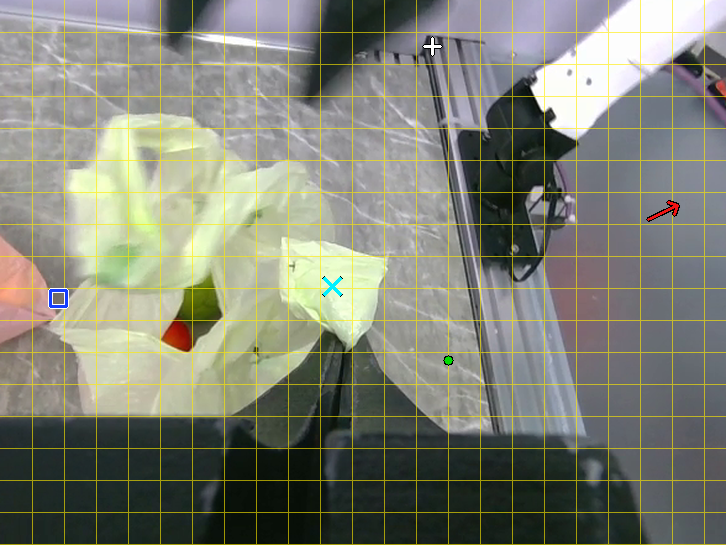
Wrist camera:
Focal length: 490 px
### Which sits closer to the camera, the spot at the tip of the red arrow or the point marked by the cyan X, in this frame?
The point marked by the cyan X.

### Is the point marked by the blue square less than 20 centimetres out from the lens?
No.

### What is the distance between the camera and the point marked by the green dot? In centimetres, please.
~49.2 centimetres.

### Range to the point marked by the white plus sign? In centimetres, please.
~71.9 centimetres.

